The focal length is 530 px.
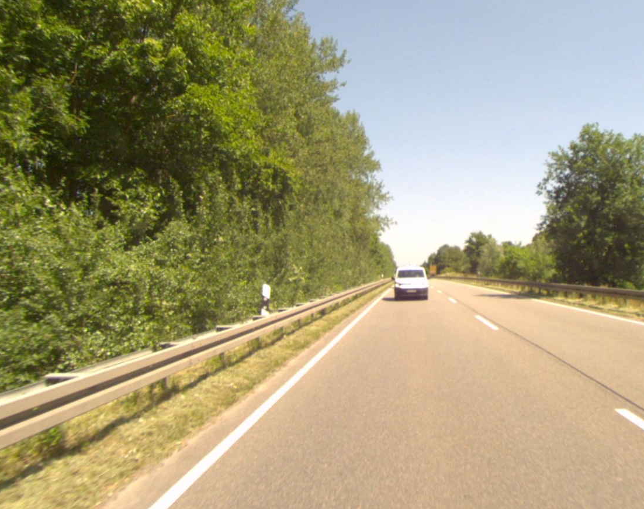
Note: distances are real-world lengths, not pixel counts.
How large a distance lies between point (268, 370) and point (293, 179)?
12.6m

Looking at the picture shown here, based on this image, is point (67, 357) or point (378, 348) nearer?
point (67, 357)

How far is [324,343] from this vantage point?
41.3 ft

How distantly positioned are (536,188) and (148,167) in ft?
72.2

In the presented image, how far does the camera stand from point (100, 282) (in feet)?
30.4

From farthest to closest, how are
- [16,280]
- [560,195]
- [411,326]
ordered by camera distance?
[560,195]
[411,326]
[16,280]

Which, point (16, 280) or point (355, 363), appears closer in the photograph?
point (16, 280)

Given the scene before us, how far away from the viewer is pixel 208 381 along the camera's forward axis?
26.2 ft

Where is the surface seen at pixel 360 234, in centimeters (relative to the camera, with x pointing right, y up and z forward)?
(460, 200, 5658)

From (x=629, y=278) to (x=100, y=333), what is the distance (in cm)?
2379

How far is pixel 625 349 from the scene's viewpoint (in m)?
9.55

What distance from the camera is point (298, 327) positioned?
47.2 ft

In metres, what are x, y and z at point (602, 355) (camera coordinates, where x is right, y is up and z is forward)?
(5.17, -1.84, 8.99)

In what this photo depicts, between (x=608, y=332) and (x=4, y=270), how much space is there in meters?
12.1

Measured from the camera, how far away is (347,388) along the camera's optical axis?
7.59 m

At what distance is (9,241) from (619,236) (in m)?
24.8

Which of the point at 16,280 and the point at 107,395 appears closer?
the point at 107,395

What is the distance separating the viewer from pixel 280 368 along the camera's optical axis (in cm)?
916

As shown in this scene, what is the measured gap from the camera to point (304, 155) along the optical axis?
27.3 m

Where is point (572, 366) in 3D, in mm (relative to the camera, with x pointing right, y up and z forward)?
(4182, -1847, 8175)

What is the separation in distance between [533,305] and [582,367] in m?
14.2

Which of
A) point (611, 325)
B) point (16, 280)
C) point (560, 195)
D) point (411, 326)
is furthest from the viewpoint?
point (560, 195)

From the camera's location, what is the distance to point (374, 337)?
43.7ft
